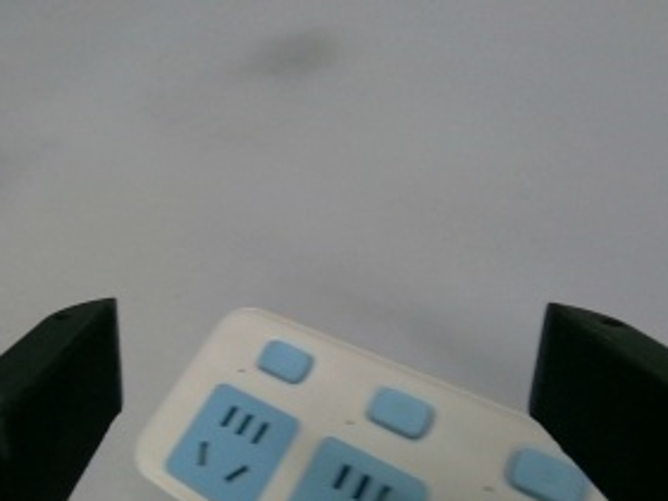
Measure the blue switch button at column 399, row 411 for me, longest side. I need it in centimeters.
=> 1.8 cm
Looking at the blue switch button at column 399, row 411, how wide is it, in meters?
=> 0.012 m
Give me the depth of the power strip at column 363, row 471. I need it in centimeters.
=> 14.9 cm
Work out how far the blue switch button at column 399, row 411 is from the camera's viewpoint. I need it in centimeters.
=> 15.6 cm
